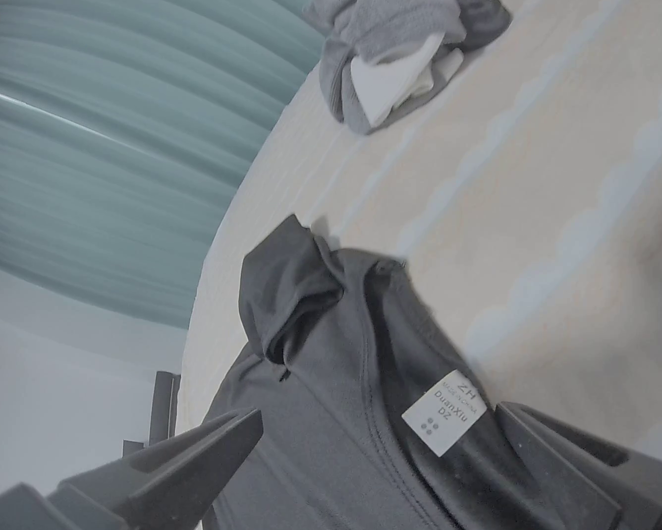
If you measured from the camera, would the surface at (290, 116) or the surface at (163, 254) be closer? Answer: the surface at (290, 116)
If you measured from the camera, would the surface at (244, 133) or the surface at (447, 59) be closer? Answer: the surface at (447, 59)
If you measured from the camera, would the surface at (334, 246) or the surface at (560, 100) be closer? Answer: the surface at (560, 100)
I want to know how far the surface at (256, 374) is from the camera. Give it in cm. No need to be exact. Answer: 25 centimeters
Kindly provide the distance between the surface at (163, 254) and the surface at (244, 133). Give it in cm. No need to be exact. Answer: 106 centimeters
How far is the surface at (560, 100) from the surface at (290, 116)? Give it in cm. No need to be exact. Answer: 79 centimeters
